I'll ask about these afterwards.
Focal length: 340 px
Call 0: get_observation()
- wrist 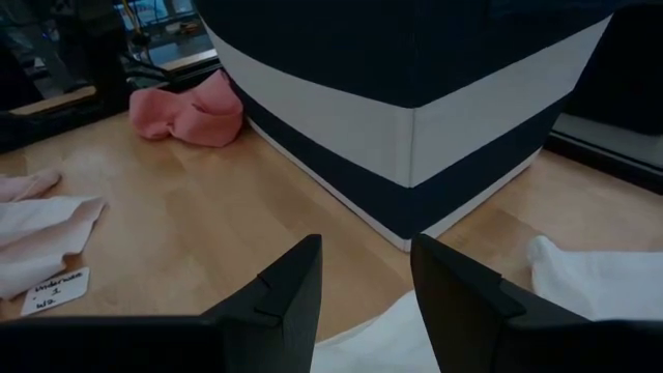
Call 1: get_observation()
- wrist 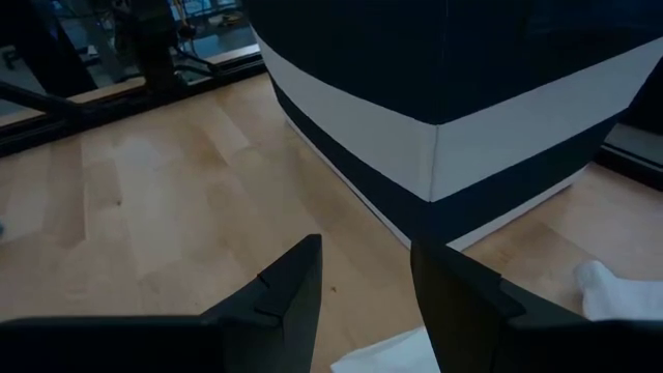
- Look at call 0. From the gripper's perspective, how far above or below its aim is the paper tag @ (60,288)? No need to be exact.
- 5in down in the wrist view.
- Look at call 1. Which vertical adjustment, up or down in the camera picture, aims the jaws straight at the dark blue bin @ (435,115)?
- Camera frame says up.
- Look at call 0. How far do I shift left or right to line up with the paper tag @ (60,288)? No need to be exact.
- 10in to the left, approximately.
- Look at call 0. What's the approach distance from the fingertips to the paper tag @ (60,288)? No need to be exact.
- About 6in.
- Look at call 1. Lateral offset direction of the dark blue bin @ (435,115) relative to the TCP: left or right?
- Right!
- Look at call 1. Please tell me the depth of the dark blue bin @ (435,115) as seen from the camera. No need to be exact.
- It's roughly 7in from the lens.
